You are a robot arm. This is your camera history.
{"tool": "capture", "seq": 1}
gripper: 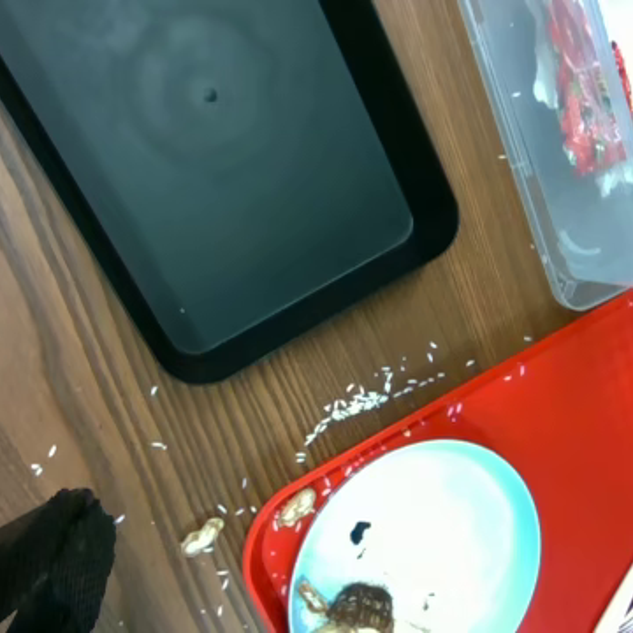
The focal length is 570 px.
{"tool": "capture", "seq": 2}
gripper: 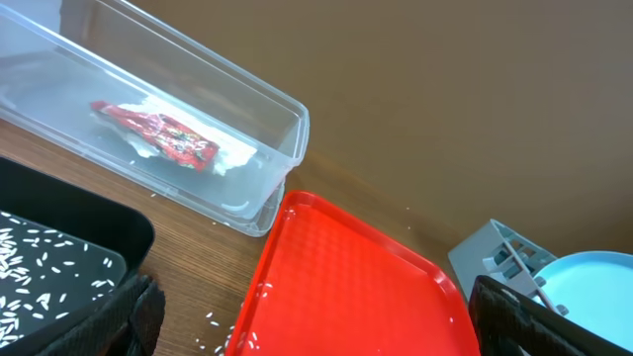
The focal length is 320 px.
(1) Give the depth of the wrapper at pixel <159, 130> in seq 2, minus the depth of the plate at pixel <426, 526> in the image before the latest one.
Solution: -6.8 centimetres
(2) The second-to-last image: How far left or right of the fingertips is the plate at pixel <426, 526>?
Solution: 2.9 centimetres right
